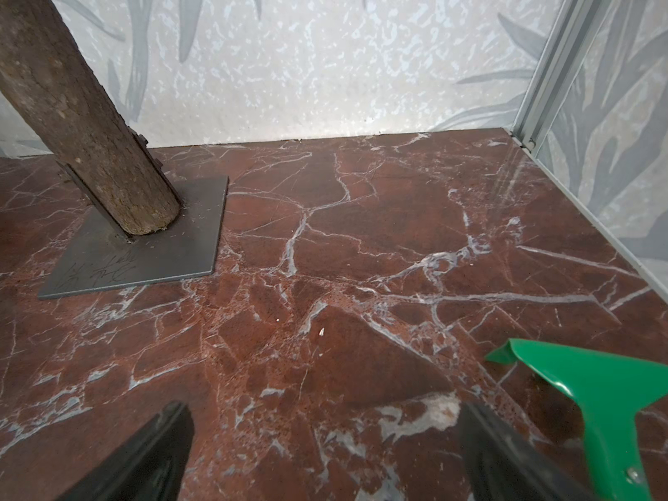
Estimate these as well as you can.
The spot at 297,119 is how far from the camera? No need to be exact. 0.42m
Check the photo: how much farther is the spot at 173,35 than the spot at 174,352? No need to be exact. 0.15m
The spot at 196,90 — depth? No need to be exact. 0.38m
